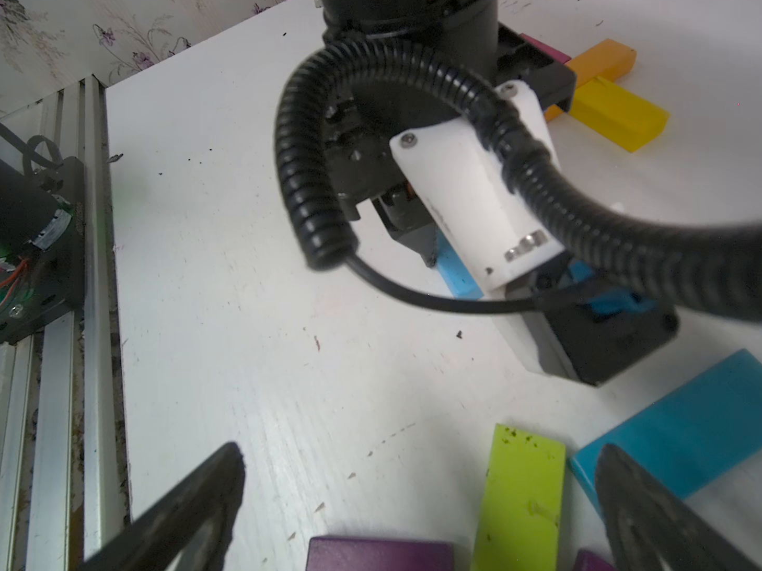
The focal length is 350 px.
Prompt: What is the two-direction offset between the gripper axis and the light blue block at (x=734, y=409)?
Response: 13 centimetres to the right and 3 centimetres down

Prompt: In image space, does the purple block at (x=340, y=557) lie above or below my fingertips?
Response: below

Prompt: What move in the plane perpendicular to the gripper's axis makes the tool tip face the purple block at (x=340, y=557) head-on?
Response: 3 centimetres to the left and 7 centimetres down

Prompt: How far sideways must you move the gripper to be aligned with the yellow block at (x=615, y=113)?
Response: 14 centimetres to the right

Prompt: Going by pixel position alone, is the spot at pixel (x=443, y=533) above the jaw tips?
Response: no

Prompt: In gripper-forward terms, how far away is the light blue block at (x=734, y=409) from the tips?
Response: 4 centimetres

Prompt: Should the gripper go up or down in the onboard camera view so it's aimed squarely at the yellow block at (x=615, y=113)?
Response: up

